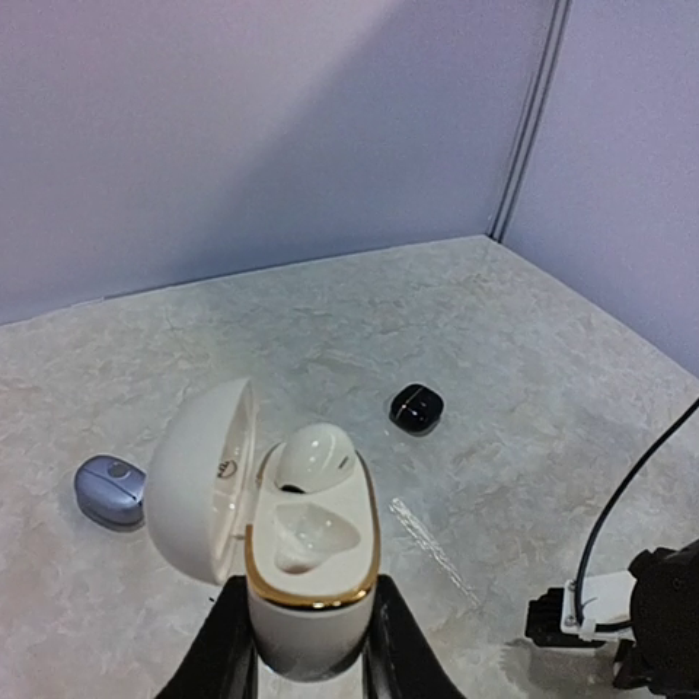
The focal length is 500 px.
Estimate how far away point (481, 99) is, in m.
0.752
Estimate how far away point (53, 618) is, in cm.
26.4
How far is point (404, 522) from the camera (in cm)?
37.8
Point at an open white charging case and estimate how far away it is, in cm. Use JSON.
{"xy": [307, 561], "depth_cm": 7.3}
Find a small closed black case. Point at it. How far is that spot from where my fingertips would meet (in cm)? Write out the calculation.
Where the fingertips would meet: pixel (309, 600), depth ≈ 9.3 cm
Small closed black case: pixel (417, 408), depth ≈ 46.1 cm
Forward = object depth − fingertip depth = 46.1 − 9.3 = 36.8 cm
Right of the fingertips ≈ 10.4 cm
Down from the fingertips ≈ 0.9 cm
Total distance = √(forward² + right² + down²) = √(36.8² + 10.4² + 0.9²) = 38.3 cm
